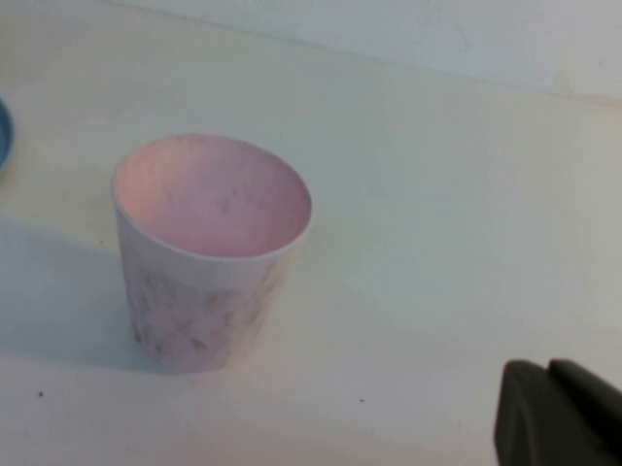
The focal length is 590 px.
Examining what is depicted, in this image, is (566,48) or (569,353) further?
(566,48)

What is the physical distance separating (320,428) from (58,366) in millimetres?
116

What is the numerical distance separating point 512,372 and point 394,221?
0.262 m

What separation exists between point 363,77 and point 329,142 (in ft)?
0.364

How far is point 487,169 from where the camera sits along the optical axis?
0.440 meters

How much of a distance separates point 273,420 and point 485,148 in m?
0.300

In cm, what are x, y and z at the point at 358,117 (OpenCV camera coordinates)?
(3.7, -9.8, 45.1)

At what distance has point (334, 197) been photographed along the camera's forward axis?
0.375 metres

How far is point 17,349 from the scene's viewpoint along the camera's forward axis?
0.837 ft

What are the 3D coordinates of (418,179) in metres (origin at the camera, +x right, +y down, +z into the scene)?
(0.076, -0.047, 0.412)

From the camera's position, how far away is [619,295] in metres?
0.377

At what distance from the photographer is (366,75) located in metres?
0.503

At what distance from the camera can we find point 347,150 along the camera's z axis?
416 mm

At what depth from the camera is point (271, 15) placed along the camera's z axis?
499mm

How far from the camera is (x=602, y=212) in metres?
0.441

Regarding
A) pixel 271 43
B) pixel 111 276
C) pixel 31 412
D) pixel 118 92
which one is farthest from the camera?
pixel 271 43

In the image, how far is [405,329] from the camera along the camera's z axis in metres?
0.313

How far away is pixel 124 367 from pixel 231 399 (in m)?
0.049

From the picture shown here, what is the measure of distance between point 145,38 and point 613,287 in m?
0.376

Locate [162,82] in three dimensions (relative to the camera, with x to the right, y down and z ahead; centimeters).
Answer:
(-10.3, -11.6, 41.8)

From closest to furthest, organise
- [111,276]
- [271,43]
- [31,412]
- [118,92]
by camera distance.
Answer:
[31,412]
[111,276]
[118,92]
[271,43]

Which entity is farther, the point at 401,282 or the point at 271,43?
the point at 271,43

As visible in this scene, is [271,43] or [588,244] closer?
[588,244]
